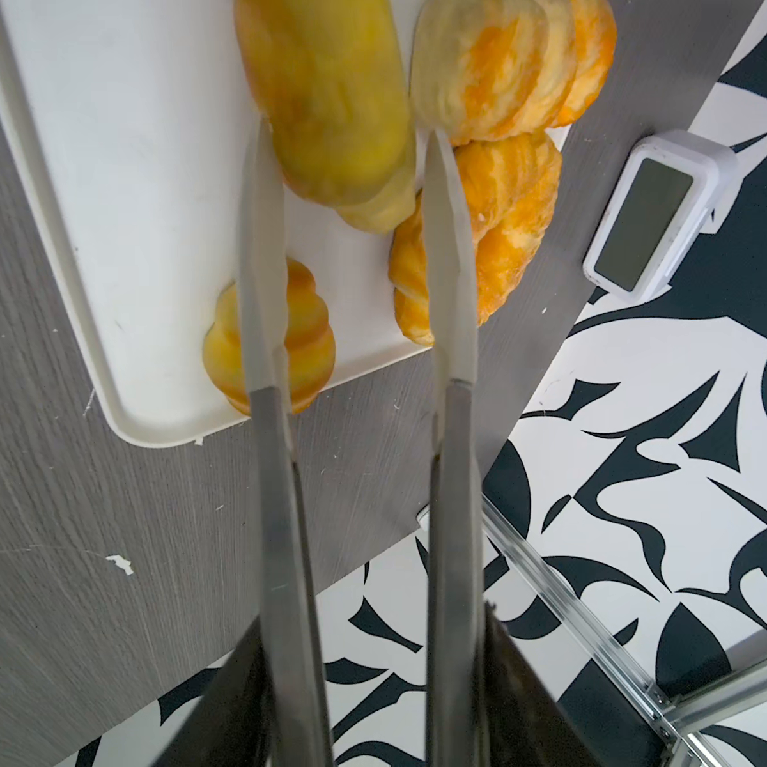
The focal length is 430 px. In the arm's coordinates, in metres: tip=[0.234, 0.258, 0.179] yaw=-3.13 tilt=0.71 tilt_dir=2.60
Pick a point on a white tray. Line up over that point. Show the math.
White tray: at (117, 84)
Spot straight below the gripper: (139, 267)
Error right in the picture ≈ 0.016 m, ignoring height (the point only appears left of the landing spot because of the viewpoint)
Error up in the picture ≈ 0.063 m
Picture right, in the arm's axes = (cos(yaw), sin(yaw)) = (cos(-3.13), sin(-3.13)) = (-1.000, -0.012)
Picture up, in the arm's axes = (-sin(yaw), cos(yaw)) = (0.012, -1.000)
Move = error right * picture right + error up * picture up = 0.016 * (-1.000, -0.012) + 0.063 * (0.012, -1.000) = (-0.015, -0.063) m
Goal = tip + move = (0.234, 0.258) + (-0.015, -0.063) = (0.219, 0.195) m
Distance to move = sqrt((-0.015)^2 + (-0.063)^2) = 0.065 m
Lined up before moving (within 0.02 m)? 0.065 >= 0.02, so no
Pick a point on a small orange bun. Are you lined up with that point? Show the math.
Small orange bun: at (309, 333)
Spot straight below the gripper: (139, 267)
Error right in the picture ≈ 0.057 m
Error up in the picture ≈ -0.037 m
Picture right, in the arm's axes = (cos(yaw), sin(yaw)) = (cos(-3.13), sin(-3.13)) = (-1.000, -0.012)
Picture up, in the arm's axes = (-sin(yaw), cos(yaw)) = (0.012, -1.000)
Move = error right * picture right + error up * picture up = 0.057 * (-1.000, -0.012) + (-0.037) * (0.012, -1.000) = (-0.057, 0.036) m
Goal = tip + move = (0.234, 0.258) + (-0.057, 0.036) = (0.177, 0.294) m
Distance to move = sqrt((-0.057)^2 + 0.036^2) = 0.067 m
Lined up (within 0.02 m)? 0.067 >= 0.02, so no
